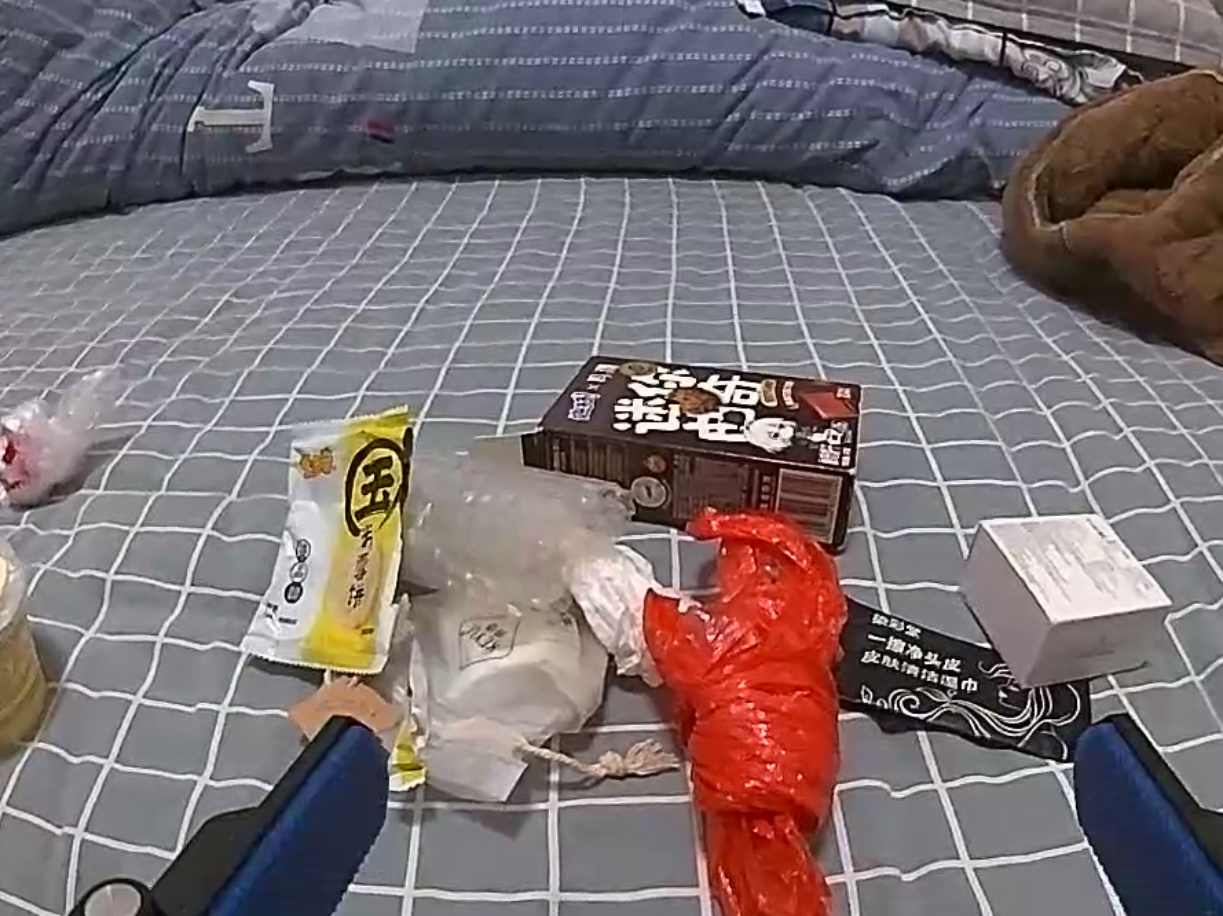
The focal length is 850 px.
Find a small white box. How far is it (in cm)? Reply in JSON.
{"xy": [1065, 593], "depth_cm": 33.3}
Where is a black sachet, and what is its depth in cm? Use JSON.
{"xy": [941, 685], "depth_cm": 33.4}
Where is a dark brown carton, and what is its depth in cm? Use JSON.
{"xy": [707, 442], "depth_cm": 38.5}
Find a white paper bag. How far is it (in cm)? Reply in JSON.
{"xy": [501, 671], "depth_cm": 28.7}
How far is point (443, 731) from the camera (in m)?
0.272
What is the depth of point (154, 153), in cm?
80.0
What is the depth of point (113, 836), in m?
0.236
